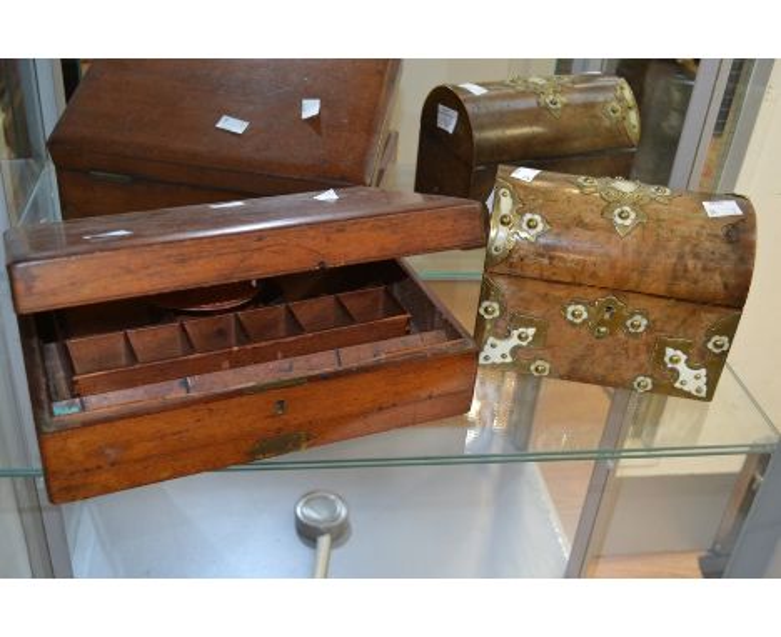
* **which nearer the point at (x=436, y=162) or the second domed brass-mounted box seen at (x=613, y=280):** second domed brass-mounted box seen at (x=613, y=280)
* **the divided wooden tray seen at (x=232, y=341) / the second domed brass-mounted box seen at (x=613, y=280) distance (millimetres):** 306
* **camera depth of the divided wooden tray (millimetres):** 987
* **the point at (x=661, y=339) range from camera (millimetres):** 999
